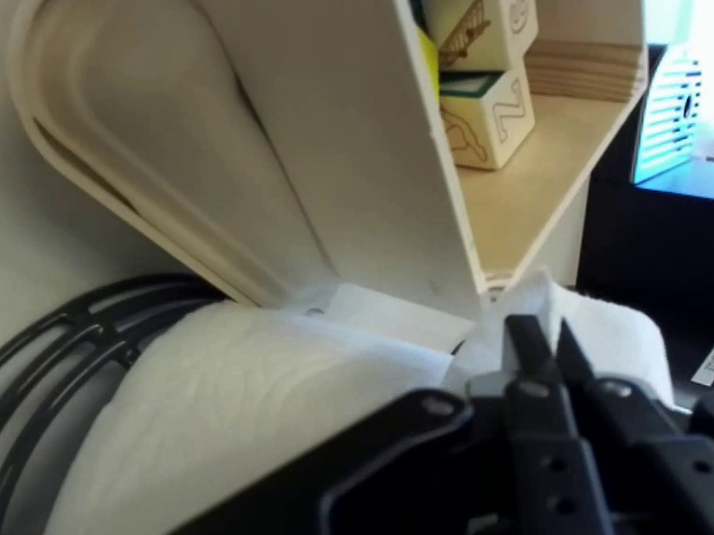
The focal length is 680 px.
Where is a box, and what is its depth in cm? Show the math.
Position in the image: (480, 19)
Edges: (426, 20), (535, 7)
Size in pixels = sqrt((535 - 426)^2 + (20 - 7)^2) = 110 px
Actual size ≈ 3.9 cm
Distance = focal length * actual size / size in pixels = 680 * 3.9 / 110 = 24.1 cm
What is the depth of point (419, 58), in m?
0.151
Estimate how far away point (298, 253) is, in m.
0.232
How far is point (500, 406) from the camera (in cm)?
12.8
